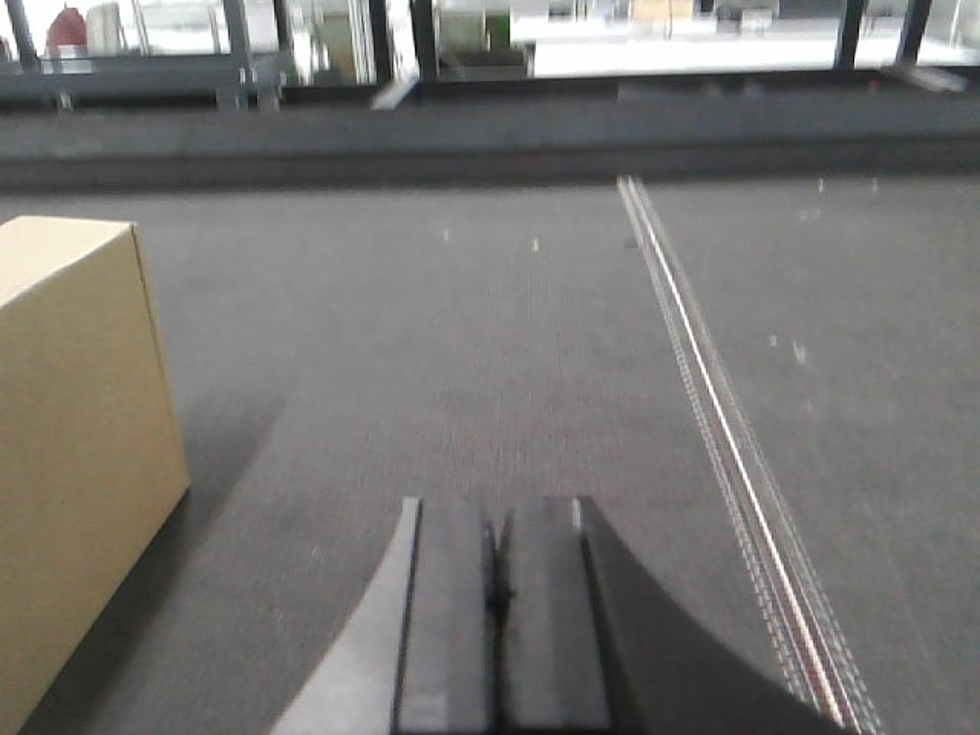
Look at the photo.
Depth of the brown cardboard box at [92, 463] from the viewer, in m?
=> 0.326 m
